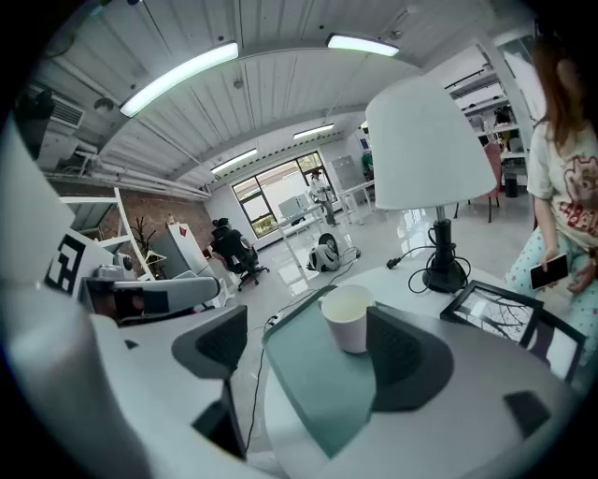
Operator: Tell me the distance from the camera to the cup.
Robot: Maybe 0.17 m.
Operator: The surface at (203,205) — depth?
Robot: Close to 4.17 m.
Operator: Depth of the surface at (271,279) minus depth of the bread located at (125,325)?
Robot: I can't find the bread in this picture.
